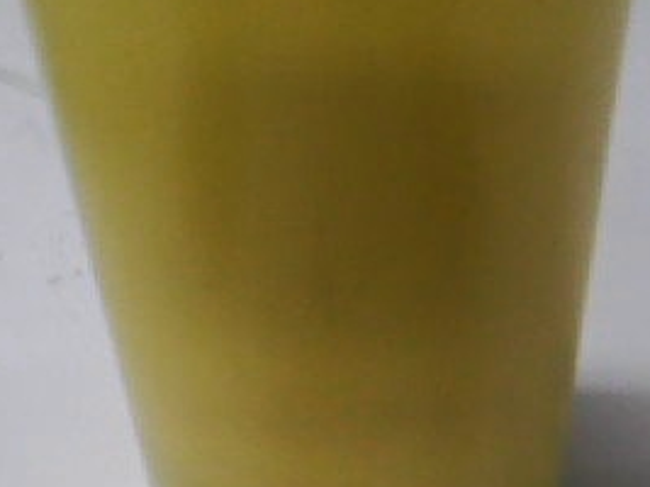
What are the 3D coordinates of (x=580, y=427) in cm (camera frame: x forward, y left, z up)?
(22.2, -4.7, -3.4)

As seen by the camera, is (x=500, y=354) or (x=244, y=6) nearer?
(x=244, y=6)

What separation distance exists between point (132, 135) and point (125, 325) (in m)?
0.036

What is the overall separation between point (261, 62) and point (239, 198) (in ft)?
0.054

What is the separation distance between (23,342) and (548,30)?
0.167m

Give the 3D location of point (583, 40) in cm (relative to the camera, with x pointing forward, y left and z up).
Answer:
(10.6, -2.3, 1.8)

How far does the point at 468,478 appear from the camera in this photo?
0.480ft

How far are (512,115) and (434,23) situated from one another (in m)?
0.015

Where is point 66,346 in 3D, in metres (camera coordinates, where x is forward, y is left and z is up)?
(0.240, 0.052, -0.021)

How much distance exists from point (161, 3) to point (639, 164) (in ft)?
0.639

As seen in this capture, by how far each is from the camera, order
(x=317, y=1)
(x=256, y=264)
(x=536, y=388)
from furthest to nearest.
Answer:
(x=536, y=388)
(x=256, y=264)
(x=317, y=1)

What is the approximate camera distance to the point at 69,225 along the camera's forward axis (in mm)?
266

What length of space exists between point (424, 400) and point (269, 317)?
0.022 m

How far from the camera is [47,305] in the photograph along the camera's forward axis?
249 millimetres

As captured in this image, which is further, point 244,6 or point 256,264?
point 256,264

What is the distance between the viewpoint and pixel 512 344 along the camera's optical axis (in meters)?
0.131

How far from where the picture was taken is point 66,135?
12.1 centimetres

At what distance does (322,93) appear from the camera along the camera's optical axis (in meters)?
0.100

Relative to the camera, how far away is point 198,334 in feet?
0.419

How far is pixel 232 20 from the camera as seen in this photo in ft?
0.312

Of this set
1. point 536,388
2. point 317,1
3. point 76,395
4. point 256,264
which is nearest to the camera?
point 317,1

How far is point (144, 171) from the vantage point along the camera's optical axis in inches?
4.43

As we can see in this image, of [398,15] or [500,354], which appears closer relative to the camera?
[398,15]
